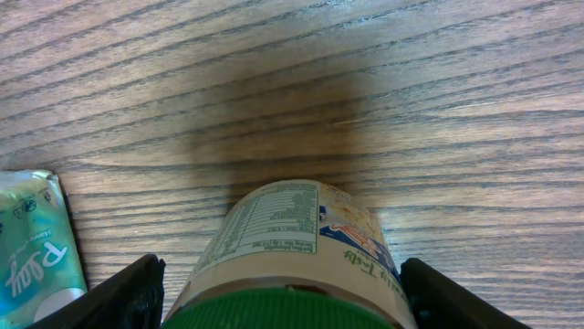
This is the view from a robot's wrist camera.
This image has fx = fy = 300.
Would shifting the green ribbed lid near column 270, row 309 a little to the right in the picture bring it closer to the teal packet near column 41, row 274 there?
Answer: no
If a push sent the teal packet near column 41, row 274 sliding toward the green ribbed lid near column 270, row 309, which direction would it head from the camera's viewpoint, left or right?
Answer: right
